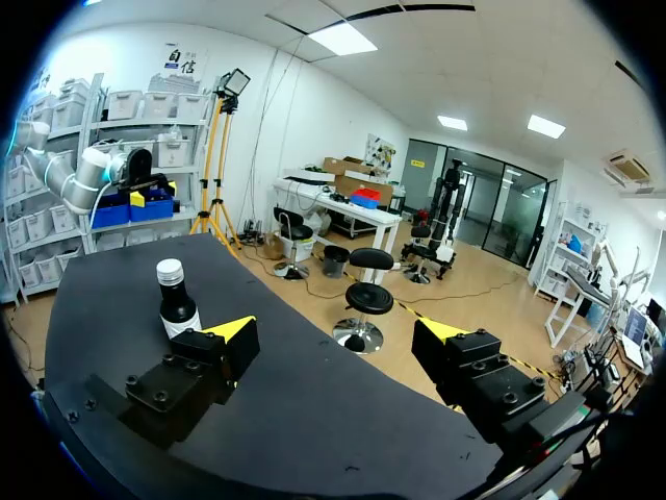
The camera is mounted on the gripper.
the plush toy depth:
Not in frame
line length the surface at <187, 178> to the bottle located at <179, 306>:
2.11 m
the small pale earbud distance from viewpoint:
Not in this picture
